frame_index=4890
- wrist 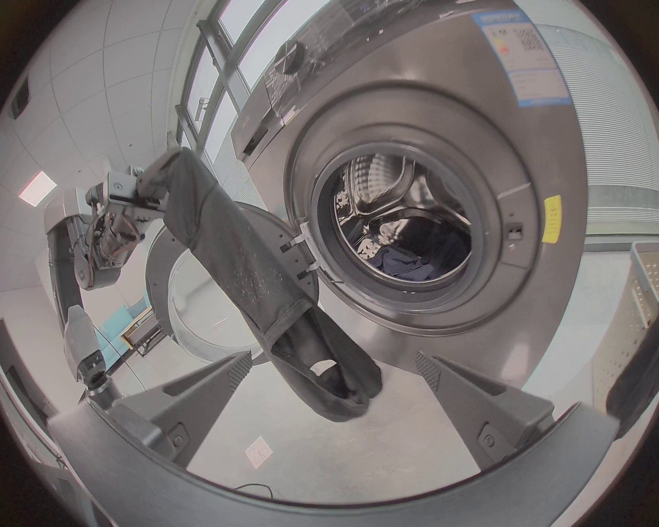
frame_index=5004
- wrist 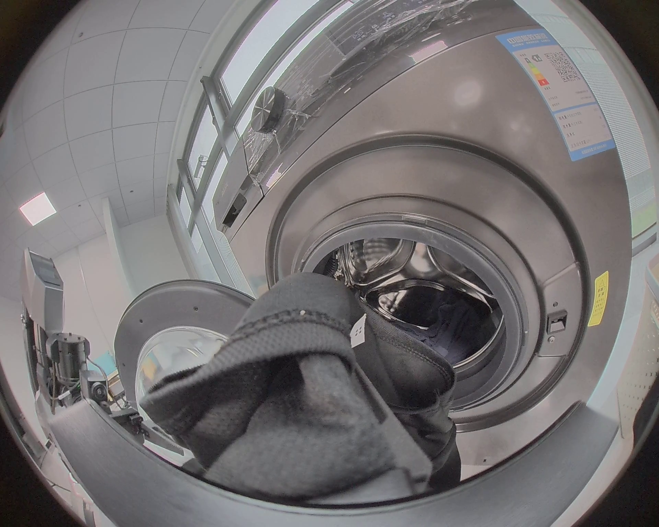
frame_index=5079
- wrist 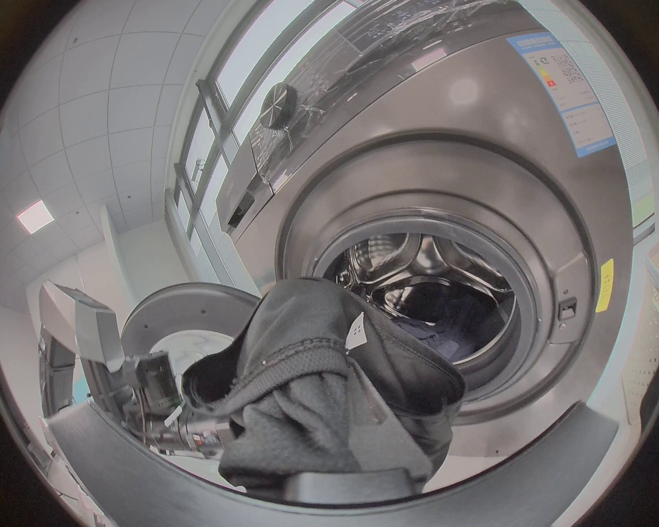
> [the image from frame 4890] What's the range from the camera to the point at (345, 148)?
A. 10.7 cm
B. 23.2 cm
B. 23.2 cm
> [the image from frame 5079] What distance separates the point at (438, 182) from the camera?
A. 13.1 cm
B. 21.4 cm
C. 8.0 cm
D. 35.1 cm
A. 13.1 cm
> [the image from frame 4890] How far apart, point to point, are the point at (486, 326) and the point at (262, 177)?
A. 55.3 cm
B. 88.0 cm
A. 55.3 cm
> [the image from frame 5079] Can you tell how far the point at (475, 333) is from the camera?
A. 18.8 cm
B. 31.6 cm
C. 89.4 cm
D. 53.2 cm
B. 31.6 cm
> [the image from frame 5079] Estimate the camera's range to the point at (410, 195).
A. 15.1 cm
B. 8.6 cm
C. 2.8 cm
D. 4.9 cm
A. 15.1 cm
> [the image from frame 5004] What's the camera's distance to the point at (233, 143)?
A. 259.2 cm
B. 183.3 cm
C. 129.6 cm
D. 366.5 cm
C. 129.6 cm
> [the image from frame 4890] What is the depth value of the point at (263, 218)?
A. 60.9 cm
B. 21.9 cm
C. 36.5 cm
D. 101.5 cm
C. 36.5 cm
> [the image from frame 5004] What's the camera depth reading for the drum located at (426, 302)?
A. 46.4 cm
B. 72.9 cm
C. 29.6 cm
A. 46.4 cm
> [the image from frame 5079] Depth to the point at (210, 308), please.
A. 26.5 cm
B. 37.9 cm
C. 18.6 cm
A. 26.5 cm
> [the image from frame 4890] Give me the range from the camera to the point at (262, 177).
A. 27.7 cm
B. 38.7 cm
B. 38.7 cm
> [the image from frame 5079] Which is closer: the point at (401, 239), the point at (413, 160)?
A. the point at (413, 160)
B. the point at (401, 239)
A. the point at (413, 160)
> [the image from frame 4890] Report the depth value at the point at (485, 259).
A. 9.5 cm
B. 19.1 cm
B. 19.1 cm
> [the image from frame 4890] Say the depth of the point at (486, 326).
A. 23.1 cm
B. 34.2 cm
A. 23.1 cm
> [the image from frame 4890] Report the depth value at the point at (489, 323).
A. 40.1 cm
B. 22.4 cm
B. 22.4 cm
